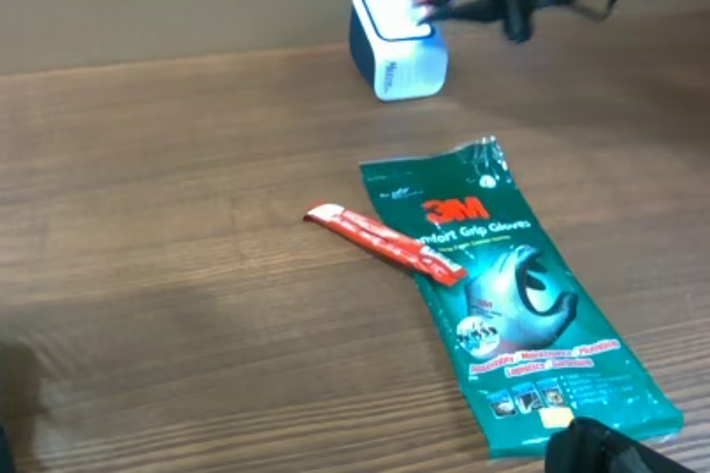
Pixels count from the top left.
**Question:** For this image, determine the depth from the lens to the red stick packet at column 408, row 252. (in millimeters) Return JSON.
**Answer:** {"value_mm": 459}

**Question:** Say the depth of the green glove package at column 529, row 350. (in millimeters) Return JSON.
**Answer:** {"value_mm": 399}

